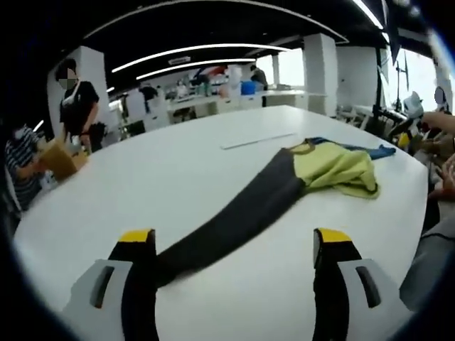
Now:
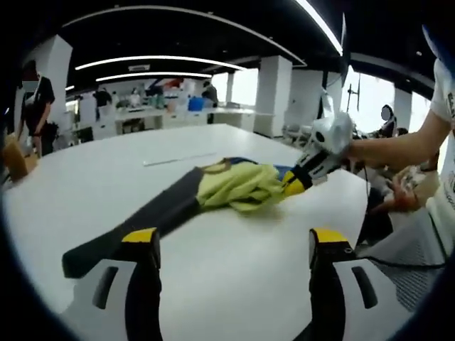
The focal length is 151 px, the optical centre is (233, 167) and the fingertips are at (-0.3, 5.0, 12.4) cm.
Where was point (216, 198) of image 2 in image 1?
[324, 180]
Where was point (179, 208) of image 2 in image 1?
[287, 189]
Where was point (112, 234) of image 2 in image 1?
[208, 226]
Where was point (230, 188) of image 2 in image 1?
[339, 169]
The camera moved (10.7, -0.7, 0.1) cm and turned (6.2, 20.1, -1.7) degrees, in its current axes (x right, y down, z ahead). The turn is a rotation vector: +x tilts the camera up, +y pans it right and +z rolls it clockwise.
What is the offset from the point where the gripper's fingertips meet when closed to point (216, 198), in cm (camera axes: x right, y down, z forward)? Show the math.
In image 1: (324, 180)
Lens distortion: too large to triangulate
Depth: about 30.9 cm
Right of the camera: about -3.6 cm
Down from the camera: about 6.5 cm
From the fingertips = (right, down, depth) - fingertips = (-3.6, 6.5, 30.9) - (-0.3, 5.0, 12.4) = (-3.3, 1.5, 18.5) cm
Between the fingers? no
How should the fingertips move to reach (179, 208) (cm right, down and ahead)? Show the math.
In image 1: (287, 189)
Lens distortion: too large to triangulate
Depth: about 28.5 cm
Right of the camera: about -11.0 cm
Down from the camera: about 8.3 cm
From the fingertips = (right, down, depth) - fingertips = (-11.0, 8.3, 28.5) - (-0.3, 5.0, 12.4) = (-10.7, 3.3, 16.1) cm
Between the fingers? no
